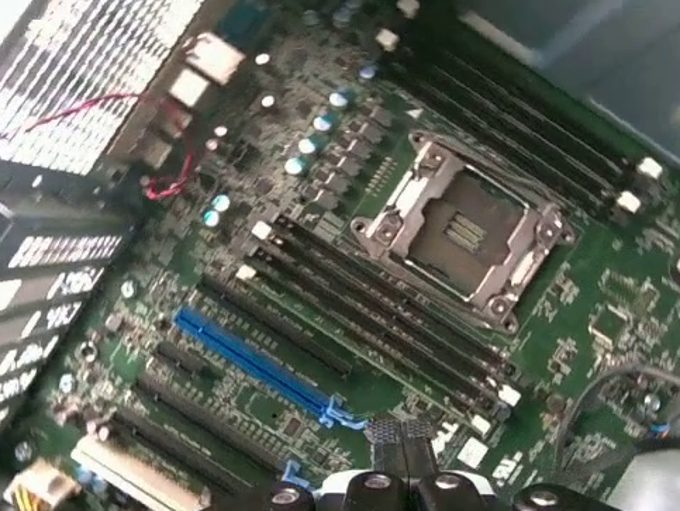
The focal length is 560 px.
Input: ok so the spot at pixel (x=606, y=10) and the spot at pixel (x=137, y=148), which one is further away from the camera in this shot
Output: The spot at pixel (x=137, y=148) is more distant.
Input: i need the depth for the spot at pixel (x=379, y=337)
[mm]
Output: Depth: 291 mm.
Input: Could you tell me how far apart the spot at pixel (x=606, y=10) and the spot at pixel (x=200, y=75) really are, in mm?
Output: I get 180 mm.
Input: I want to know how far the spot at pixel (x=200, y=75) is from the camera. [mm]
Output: It's about 264 mm away.
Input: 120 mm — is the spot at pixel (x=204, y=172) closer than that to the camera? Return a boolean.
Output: false
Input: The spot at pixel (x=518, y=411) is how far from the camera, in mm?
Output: That's 292 mm.
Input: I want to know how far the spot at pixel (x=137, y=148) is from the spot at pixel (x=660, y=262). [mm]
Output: Looks like 279 mm.
